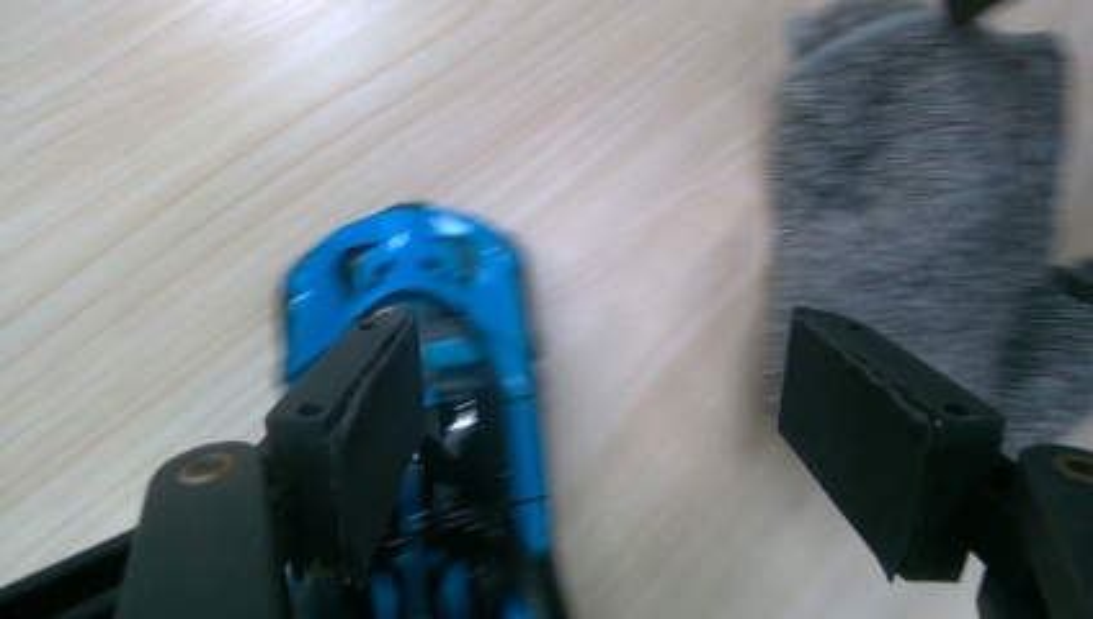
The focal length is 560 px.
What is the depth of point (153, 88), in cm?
19.0
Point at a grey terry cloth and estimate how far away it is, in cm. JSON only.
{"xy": [921, 114], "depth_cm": 18.3}
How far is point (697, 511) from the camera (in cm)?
15.8
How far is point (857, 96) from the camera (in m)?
0.185
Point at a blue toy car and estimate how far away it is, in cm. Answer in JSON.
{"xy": [418, 259], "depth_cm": 15.4}
